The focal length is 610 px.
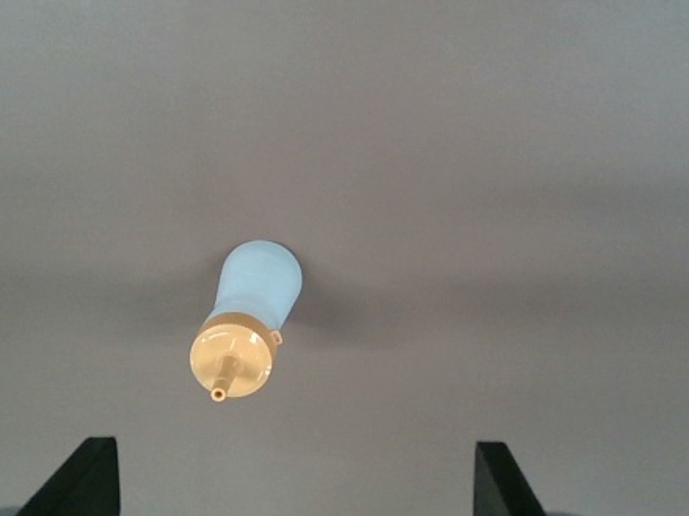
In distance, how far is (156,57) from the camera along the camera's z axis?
47.9cm

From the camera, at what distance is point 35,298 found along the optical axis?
548mm

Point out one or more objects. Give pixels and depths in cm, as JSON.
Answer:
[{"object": "sauce bottle", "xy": [248, 322], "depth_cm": 39.7}]

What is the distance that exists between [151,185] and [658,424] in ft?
1.70

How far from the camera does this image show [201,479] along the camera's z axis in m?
0.61

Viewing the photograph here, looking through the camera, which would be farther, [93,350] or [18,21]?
[93,350]

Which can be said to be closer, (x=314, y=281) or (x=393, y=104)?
(x=393, y=104)

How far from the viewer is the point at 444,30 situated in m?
0.47

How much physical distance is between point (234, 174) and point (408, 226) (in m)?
0.15

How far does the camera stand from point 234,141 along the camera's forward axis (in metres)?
0.50

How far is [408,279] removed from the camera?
0.54 meters

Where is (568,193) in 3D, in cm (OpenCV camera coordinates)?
(19.1, -5.5, 51.4)

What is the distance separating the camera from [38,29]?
0.47 m

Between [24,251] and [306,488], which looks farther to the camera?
[306,488]

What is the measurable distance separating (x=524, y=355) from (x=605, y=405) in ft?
0.32

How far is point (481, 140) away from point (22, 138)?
383 mm

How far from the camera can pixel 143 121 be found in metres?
0.50

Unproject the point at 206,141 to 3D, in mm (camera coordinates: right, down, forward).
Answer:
(-115, -97, 501)
